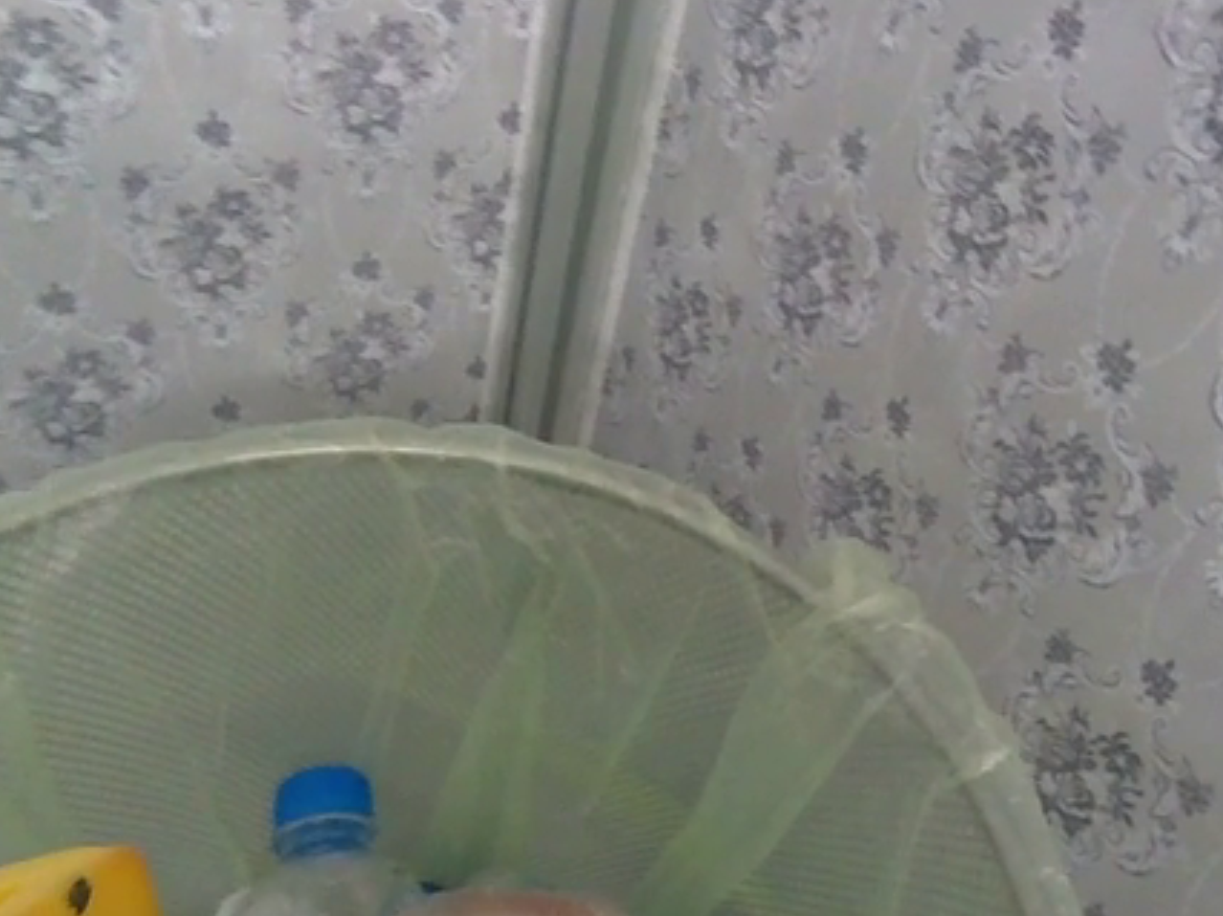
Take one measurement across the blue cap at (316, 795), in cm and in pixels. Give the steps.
Real size ≈ 2.8 cm
Edge pixels: (277, 799), (371, 790)
Size in the image = √((371 - 277)² + (799 - 790)²) = 94 px
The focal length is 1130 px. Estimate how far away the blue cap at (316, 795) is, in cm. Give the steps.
Distance = focal length · real size / size in the image = 1130 · 2.8 / 94 = 33.7 cm
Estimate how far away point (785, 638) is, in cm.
27.9
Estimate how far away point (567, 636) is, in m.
0.319
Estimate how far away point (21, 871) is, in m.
0.084
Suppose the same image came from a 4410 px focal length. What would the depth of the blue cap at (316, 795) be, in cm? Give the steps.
Distance = focal length · real size / size in the image = 4410 · 2.8 / 94 = 131.4 cm
